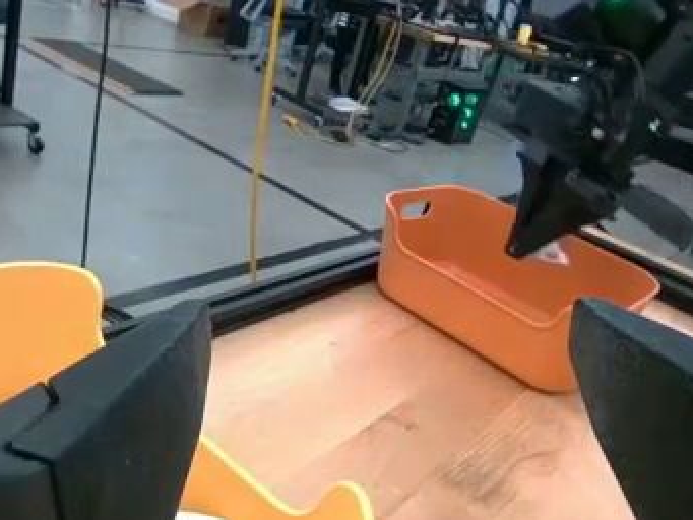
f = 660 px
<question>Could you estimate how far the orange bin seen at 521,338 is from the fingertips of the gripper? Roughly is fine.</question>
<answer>Roughly 37 centimetres.</answer>
